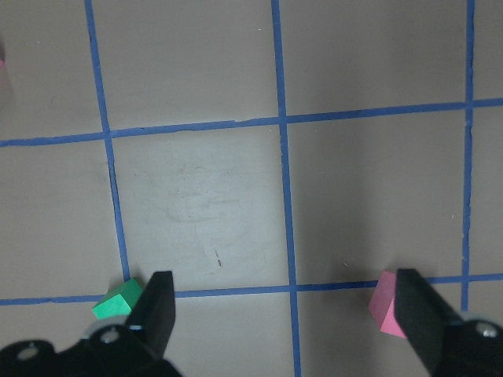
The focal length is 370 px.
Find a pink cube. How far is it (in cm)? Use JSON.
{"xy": [384, 303], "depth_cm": 48.3}
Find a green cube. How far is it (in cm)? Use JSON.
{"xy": [119, 300], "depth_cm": 50.1}
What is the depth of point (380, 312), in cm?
48.9
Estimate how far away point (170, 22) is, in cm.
47.2
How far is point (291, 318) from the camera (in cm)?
53.8
